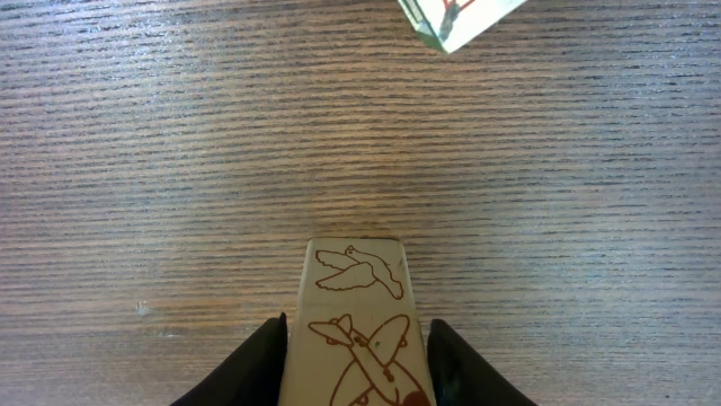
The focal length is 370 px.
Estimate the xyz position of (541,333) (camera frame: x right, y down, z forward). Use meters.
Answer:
(0.069, 0.049, 0.136)

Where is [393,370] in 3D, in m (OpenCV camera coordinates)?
(0.007, 0.034, 0.074)

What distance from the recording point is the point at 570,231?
0.114 meters

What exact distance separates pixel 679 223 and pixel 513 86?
2.86 inches

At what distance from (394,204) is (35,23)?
0.103 meters

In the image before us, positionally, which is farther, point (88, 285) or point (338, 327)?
point (88, 285)

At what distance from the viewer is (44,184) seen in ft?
0.358

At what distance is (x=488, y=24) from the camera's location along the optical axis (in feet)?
0.197

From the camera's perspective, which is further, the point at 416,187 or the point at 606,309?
the point at 606,309

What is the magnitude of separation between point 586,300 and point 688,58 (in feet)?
0.262

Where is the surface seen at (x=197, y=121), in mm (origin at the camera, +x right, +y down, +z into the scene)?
(-44, -22, 100)

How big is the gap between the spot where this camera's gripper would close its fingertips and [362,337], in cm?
1.5

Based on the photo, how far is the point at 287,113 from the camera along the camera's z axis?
99 mm

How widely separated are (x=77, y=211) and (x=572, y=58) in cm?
14.9

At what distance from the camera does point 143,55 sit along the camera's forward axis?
0.092 m

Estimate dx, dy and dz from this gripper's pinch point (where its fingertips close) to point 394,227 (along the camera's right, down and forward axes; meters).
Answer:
(0.012, -0.027, 0.020)

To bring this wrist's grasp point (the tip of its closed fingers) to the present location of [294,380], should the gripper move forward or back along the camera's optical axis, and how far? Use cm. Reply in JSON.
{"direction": "back", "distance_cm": 2.3}

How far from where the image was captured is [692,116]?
0.097 m

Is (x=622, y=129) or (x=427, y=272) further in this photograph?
(x=427, y=272)

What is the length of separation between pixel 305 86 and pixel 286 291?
7.0 cm

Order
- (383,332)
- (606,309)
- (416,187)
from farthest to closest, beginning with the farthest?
1. (606,309)
2. (416,187)
3. (383,332)

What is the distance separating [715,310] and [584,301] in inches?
1.87

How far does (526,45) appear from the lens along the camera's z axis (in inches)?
3.54

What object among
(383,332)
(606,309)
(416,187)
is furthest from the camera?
(606,309)

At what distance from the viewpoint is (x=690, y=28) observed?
0.087m

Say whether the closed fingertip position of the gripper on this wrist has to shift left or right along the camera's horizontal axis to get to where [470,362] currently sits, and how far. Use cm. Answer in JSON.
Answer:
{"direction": "right", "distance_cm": 2.2}

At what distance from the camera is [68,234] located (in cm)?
11.7
